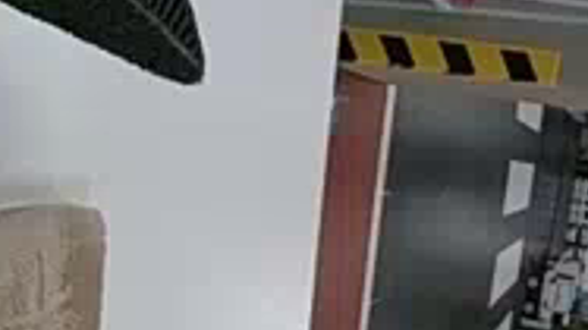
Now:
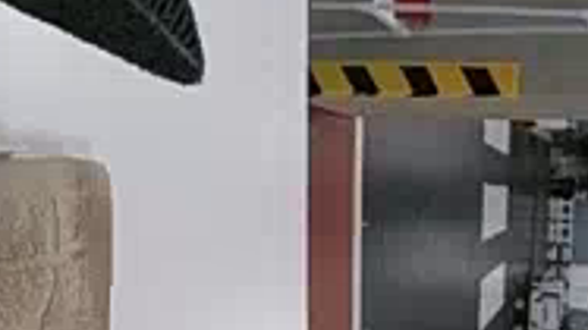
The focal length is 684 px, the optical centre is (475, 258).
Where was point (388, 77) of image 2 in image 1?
[425, 51]
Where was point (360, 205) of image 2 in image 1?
[384, 173]
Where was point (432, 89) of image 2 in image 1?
[469, 68]
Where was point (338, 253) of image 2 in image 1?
[357, 219]
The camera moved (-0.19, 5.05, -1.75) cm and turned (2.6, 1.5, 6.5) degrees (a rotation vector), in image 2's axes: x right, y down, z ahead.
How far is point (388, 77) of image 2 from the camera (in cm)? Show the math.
Same point in image 1: (425, 51)
Lens distortion: small
Corrected for the turn = (425, 51) rotated by (-2.6, -1.5, -6.5) degrees = (387, 92)
Disparity in y = 92 - 77 = 15 px
Pixels from centre = 92 - 258 = -166 px
Depth = (focal length * move down - pixels from centre * move ahead) / disparity = (684 * 5.05 - (-166) * (-1.75)) / 15 = (3454.2 - 290.5) / 15 = 3163.7 / 15 = 210.9 cm
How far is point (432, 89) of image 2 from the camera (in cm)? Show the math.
Same point in image 1: (469, 68)
Lens distortion: small
Corrected for the turn = (469, 68) rotated by (-2.6, -1.5, -6.5) degrees = (432, 104)
Disparity in y = 104 - 89 = 15 px
Pixels from centre = 104 - 258 = -154 px
Depth = (focal length * move down - pixels from centre * move ahead) / disparity = (684 * 5.05 - (-154) * (-1.75)) / 15 = (3454.2 - 269.5) / 15 = 3184.7 / 15 = 212.3 cm
